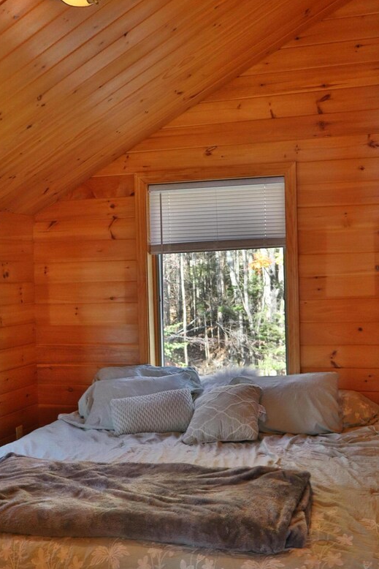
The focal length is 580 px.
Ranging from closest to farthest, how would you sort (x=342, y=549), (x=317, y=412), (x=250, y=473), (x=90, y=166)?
(x=342, y=549), (x=250, y=473), (x=317, y=412), (x=90, y=166)

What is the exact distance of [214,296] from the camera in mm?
3591

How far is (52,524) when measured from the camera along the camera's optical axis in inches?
75.5

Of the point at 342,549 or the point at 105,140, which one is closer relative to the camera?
the point at 342,549

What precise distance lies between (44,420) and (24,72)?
2.28 m

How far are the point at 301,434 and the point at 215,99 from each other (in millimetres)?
2011

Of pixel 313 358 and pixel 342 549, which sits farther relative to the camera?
pixel 313 358

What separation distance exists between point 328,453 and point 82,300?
1.85m

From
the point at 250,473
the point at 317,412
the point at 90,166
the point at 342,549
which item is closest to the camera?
the point at 342,549

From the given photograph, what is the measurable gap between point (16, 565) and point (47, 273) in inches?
86.3

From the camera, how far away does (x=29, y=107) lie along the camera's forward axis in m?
2.61

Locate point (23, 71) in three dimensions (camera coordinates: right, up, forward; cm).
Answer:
(-66, 85, 235)

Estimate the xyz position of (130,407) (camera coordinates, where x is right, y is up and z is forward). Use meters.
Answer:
(-0.32, -0.65, 3.10)

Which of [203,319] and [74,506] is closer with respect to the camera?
[74,506]

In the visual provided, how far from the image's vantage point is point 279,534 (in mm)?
1762

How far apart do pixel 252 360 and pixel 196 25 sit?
1888 millimetres

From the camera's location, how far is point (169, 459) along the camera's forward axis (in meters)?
2.63

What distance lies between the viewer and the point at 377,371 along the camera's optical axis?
3272mm

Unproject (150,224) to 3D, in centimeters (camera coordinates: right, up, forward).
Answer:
(-25, 37, 365)

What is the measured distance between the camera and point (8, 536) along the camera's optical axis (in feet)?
6.37

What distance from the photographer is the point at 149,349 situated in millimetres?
3610

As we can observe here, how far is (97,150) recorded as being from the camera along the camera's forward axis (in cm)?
341

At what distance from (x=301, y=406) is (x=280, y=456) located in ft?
1.40
